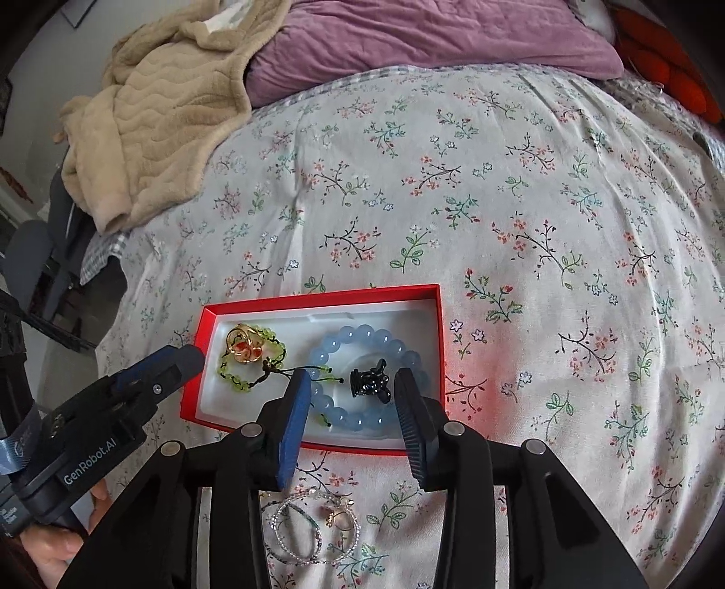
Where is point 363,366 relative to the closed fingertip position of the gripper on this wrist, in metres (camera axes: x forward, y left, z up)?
(0.037, -0.004, 0.000)

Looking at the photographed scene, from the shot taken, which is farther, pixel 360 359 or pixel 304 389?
pixel 360 359

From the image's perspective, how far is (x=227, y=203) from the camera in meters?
0.344

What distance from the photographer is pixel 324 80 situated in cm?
40.1

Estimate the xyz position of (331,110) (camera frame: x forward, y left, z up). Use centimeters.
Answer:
(30.6, 3.2, 26.3)

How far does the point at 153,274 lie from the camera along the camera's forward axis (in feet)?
1.327

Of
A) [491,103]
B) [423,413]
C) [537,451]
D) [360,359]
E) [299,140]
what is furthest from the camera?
[299,140]

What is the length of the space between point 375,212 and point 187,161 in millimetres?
371

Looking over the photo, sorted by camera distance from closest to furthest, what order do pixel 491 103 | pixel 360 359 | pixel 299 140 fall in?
pixel 360 359 < pixel 491 103 < pixel 299 140

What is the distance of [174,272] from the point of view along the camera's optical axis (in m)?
0.357

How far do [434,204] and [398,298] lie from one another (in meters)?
0.120

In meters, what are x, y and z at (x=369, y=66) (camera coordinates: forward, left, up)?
(0.367, -0.028, 0.436)

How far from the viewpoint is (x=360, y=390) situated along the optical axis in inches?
5.94

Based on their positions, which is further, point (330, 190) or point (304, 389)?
point (330, 190)

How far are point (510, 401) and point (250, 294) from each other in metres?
0.241

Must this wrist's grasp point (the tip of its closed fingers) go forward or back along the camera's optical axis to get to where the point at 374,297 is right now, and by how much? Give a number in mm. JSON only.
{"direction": "forward", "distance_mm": 39}

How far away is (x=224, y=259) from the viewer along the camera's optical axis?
0.294 meters

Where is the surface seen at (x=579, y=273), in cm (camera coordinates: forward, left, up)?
(16.5, -17.6, 2.5)

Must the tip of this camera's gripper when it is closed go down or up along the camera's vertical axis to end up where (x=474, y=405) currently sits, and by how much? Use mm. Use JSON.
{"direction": "down", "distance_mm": 29}

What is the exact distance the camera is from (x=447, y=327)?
0.642 ft

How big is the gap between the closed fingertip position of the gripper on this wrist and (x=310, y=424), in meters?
0.053

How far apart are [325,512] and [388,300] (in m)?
0.157

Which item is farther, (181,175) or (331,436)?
(181,175)

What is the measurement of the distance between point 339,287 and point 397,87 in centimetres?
29.0

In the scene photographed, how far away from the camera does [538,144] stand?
20.9 cm

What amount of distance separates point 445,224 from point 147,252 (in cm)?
56.7

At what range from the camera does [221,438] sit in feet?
0.670
